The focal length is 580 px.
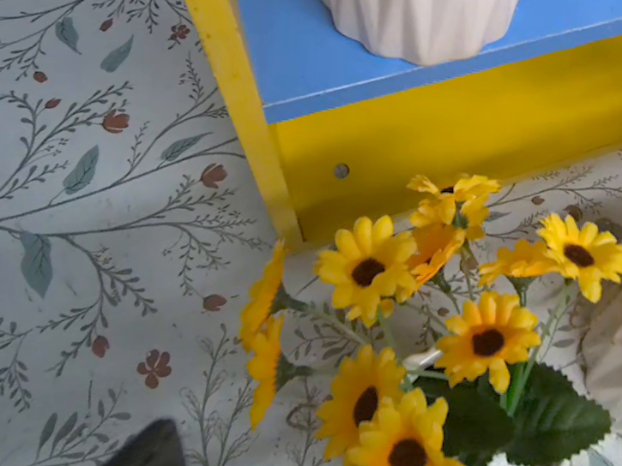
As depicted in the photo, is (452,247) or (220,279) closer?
(452,247)

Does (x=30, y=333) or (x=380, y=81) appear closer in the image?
(x=380, y=81)

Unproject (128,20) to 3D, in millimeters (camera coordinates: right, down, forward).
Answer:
(-124, -142, 435)

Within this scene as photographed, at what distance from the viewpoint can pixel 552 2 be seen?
0.765 ft

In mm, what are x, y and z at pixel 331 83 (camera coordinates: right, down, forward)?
(9, -55, 228)

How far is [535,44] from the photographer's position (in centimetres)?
23.1

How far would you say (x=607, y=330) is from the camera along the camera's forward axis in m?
0.27

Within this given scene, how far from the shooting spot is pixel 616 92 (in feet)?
1.19

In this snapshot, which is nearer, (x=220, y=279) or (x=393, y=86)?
(x=393, y=86)

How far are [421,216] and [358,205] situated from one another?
0.11 meters

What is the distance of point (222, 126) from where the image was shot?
1.300 feet

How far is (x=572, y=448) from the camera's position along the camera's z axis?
0.22 meters

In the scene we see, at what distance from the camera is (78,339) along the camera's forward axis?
0.36 meters

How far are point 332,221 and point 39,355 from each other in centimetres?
15.7

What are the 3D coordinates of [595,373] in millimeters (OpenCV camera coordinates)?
(147, 69, 289)

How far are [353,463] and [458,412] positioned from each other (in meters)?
0.06

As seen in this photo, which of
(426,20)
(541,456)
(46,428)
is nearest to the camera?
(426,20)

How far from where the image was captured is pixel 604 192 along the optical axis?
34.8 cm

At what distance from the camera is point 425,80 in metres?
0.23

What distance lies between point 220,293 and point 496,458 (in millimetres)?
175

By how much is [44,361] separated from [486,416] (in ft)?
0.77

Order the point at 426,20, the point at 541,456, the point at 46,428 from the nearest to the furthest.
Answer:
1. the point at 426,20
2. the point at 541,456
3. the point at 46,428

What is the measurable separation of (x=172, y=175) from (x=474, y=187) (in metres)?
0.22
